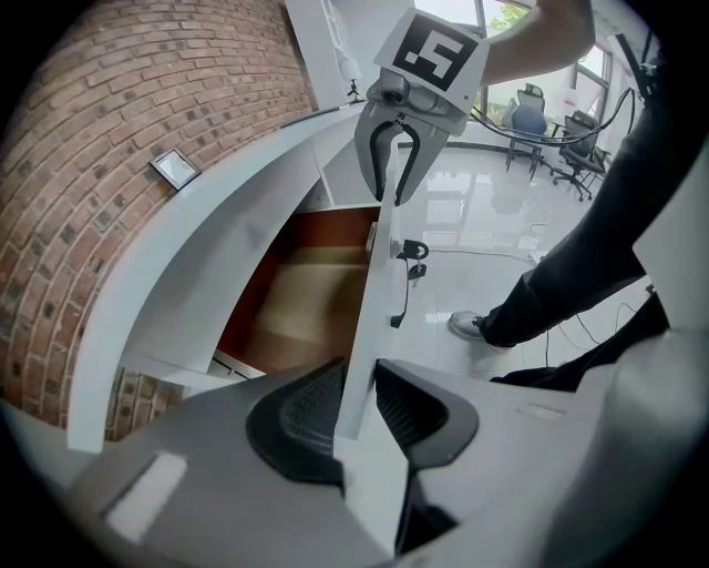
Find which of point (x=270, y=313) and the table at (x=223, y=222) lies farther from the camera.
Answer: point (x=270, y=313)
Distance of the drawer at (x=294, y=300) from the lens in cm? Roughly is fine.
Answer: 29
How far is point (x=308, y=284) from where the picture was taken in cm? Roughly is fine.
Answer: 30
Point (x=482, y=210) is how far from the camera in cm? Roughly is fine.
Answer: 102
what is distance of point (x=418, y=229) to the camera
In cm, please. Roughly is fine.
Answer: 102
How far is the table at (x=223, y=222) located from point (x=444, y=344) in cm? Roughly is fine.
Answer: 77
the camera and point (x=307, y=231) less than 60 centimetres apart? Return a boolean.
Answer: true
